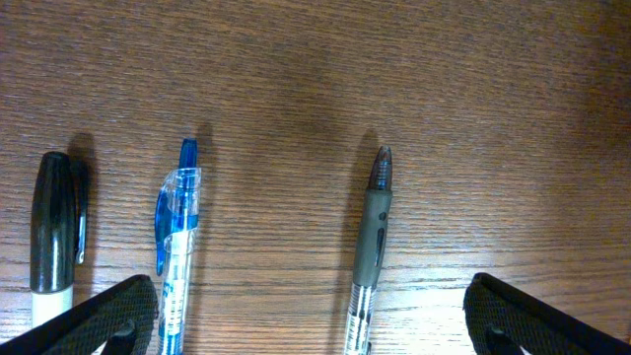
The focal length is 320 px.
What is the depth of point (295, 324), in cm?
14.1
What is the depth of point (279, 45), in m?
0.120
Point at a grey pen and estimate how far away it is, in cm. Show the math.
Pixel: (373, 227)
Edge pixels: (356, 249), (384, 252)
Size in pixels = √((384 − 356)² + (252 − 249)²) = 28 px
Real size ≈ 1.1 cm
Distance = focal length × real size ÷ size in pixels = 320 × 1.1 ÷ 28 = 12.6 cm
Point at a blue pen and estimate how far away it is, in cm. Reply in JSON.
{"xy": [178, 198], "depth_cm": 11.6}
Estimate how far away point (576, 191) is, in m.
0.145
